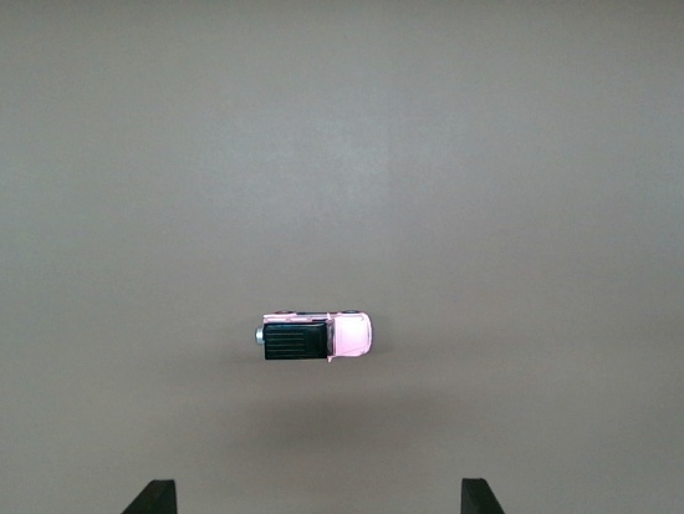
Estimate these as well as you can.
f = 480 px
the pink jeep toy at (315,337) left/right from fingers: 30 mm left
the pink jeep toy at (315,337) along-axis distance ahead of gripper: 375 mm
